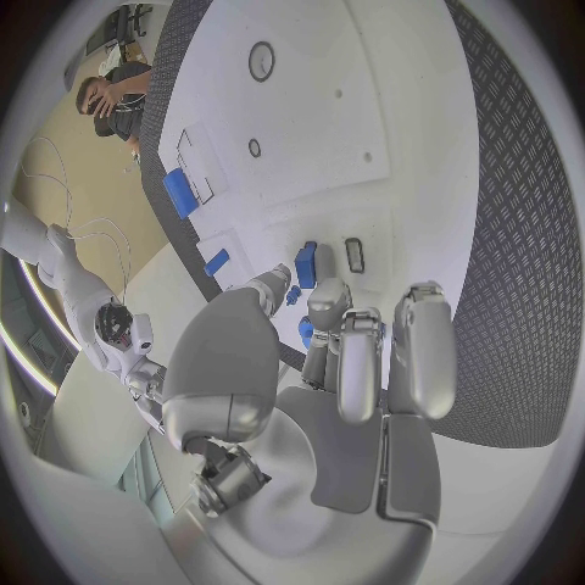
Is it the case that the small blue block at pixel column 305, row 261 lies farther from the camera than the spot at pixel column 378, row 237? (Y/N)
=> Y
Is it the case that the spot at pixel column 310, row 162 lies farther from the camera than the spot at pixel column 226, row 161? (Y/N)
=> N
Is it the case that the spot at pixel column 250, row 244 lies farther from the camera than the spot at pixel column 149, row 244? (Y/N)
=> N
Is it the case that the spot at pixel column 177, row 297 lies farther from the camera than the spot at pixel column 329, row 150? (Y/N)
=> Y
